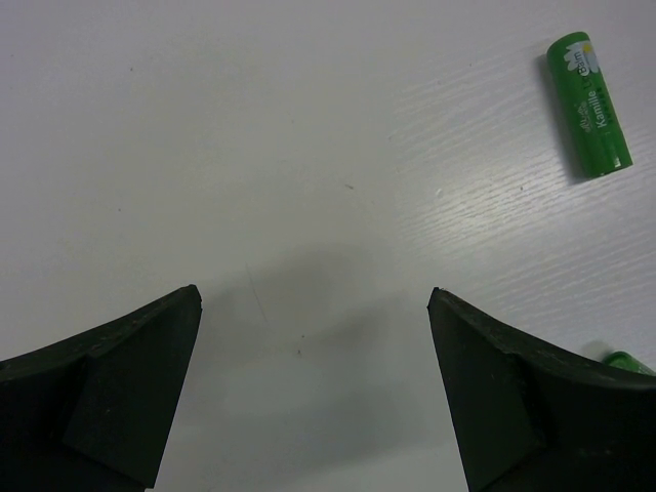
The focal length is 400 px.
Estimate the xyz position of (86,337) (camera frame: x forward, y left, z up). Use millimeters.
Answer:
(95, 59, -22)

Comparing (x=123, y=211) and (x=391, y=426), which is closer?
(x=391, y=426)

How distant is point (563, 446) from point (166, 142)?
23.0 cm

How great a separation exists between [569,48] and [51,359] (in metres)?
0.230

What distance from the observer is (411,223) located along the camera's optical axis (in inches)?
8.25

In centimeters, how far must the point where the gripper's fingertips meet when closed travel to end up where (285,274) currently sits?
7.1

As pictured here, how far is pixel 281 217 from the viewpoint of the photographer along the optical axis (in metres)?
0.219

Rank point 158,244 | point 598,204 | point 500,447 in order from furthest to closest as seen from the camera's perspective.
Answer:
point 158,244
point 598,204
point 500,447

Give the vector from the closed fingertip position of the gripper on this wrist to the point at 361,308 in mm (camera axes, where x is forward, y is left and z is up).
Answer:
(63, -22, -14)

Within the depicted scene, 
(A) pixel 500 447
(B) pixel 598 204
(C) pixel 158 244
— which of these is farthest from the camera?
(C) pixel 158 244

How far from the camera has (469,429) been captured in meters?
0.108

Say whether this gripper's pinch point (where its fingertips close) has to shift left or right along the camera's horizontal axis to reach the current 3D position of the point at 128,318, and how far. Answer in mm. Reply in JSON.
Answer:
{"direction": "left", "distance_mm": 49}

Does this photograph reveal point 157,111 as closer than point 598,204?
No

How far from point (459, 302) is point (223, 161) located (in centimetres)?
15.5

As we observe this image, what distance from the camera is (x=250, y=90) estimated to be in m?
0.223

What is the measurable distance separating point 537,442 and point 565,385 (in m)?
0.016

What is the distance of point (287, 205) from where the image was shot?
219 mm

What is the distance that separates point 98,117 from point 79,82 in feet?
0.084

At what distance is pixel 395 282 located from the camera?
0.210 metres

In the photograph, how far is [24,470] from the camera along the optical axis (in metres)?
0.069

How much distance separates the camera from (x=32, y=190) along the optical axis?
0.240 m

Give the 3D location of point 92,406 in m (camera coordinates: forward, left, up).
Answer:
(0.084, 0.051, -0.034)

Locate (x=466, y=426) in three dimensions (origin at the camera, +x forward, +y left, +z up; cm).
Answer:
(11.1, -3.7, -5.0)

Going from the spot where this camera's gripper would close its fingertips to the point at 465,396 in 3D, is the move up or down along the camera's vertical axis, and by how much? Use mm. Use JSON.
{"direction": "down", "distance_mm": 23}

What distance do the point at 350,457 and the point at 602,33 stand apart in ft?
0.827

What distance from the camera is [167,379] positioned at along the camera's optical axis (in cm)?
12.1

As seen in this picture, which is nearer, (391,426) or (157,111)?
(391,426)
